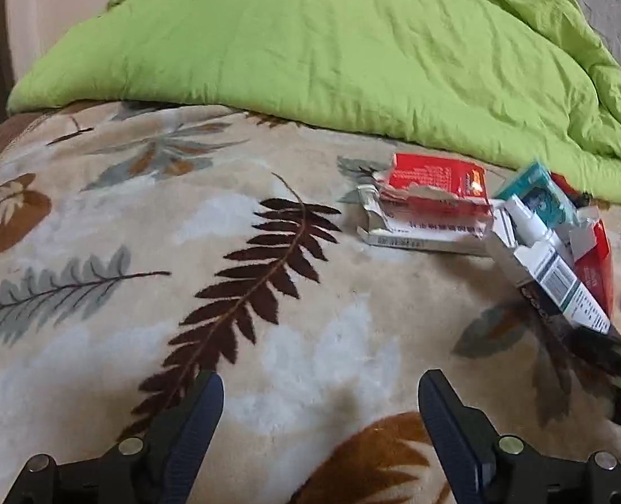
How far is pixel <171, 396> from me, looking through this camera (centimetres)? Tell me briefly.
Roughly 14.0 cm.
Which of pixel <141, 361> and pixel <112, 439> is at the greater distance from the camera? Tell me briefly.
Probably pixel <141, 361>.
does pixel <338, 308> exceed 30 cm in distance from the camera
no
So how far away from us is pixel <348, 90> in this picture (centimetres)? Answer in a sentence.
It's 37.4 cm away.
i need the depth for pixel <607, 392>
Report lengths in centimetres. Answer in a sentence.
It's 15.9 cm away.
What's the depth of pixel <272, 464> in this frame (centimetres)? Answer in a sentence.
It's roughly 12.4 cm from the lens.
